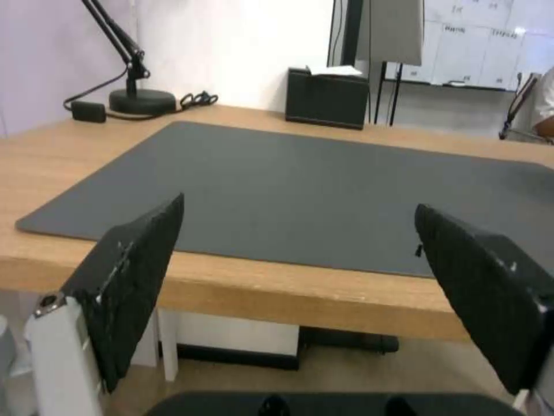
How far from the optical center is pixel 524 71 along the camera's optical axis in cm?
263.2

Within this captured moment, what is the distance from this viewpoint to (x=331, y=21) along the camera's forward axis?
0.760 m

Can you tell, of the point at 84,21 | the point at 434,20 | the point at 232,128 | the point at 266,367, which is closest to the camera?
the point at 232,128

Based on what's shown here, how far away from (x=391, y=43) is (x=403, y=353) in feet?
4.479

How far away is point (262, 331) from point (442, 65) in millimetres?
2622

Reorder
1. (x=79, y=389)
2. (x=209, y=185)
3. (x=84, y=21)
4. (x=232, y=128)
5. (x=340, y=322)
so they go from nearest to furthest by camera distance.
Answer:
(x=79, y=389)
(x=340, y=322)
(x=209, y=185)
(x=232, y=128)
(x=84, y=21)

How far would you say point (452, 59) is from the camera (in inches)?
102.83

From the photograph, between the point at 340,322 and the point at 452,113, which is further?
the point at 452,113

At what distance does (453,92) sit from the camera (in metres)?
2.827

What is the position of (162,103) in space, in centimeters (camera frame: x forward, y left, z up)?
(62.8, 25.9, 17.6)

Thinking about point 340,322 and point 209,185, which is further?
point 209,185

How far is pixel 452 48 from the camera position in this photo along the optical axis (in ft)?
8.494

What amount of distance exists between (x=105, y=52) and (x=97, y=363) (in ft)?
2.828

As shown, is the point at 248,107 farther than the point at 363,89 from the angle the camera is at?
Yes

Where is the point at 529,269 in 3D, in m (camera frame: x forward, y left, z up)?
(0.077, -0.070, -0.013)

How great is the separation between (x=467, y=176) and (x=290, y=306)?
0.424 m

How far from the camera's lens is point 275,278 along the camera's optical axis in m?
0.224

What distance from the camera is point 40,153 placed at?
36.9cm

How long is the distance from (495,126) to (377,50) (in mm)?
1949

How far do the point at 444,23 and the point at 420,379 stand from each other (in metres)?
2.428

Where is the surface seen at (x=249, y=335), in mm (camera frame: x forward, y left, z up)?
(1069, 106, -368)

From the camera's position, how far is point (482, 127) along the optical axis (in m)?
2.924

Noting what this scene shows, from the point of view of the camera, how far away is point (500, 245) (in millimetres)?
86
